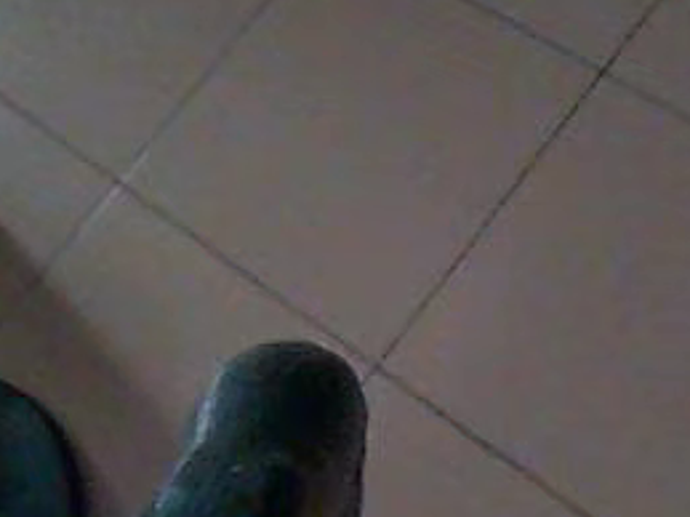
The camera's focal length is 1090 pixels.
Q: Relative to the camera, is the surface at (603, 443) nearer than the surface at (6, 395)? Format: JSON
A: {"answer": true}
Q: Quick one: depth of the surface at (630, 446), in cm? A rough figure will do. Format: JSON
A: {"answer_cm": 72}
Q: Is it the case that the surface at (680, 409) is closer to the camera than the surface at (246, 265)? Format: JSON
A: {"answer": true}
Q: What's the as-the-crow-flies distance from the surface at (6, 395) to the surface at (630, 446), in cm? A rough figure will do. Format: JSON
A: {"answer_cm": 50}
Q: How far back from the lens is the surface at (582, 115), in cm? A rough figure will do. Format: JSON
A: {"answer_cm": 81}
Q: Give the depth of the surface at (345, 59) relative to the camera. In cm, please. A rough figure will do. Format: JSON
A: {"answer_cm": 90}
